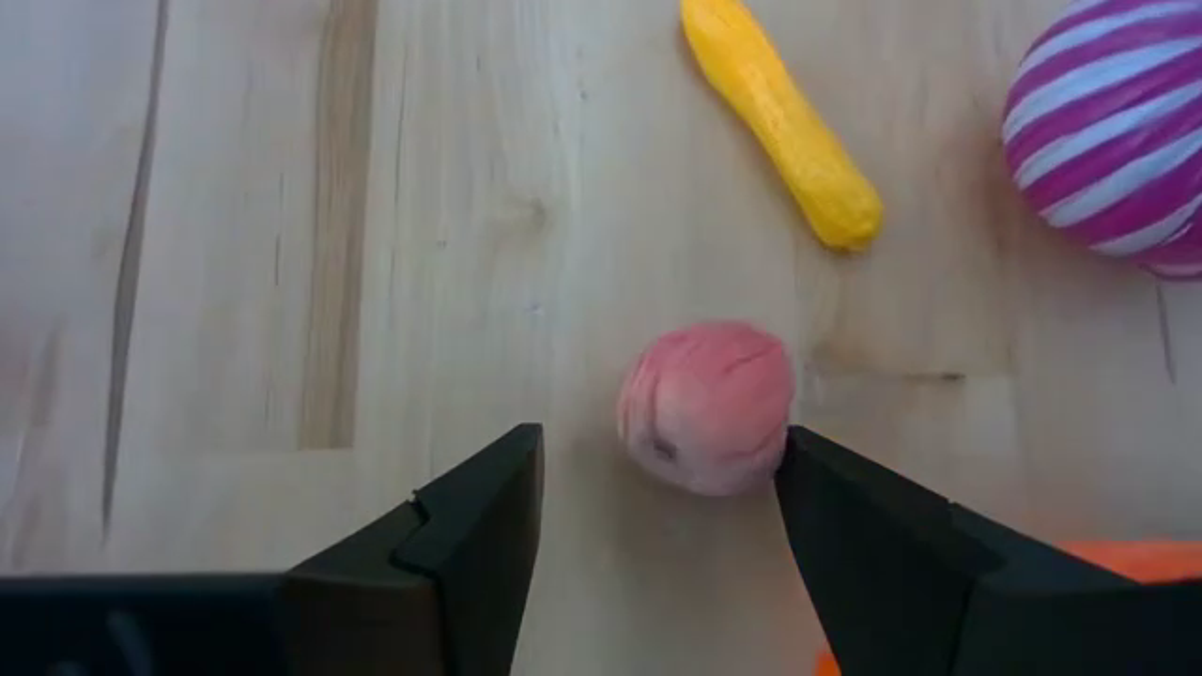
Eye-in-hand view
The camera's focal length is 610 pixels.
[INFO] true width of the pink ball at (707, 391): 2.7 cm
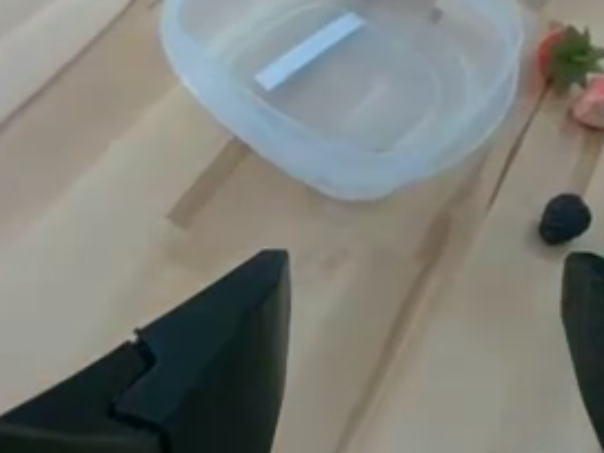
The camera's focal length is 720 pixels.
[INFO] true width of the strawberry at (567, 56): 3.4 cm
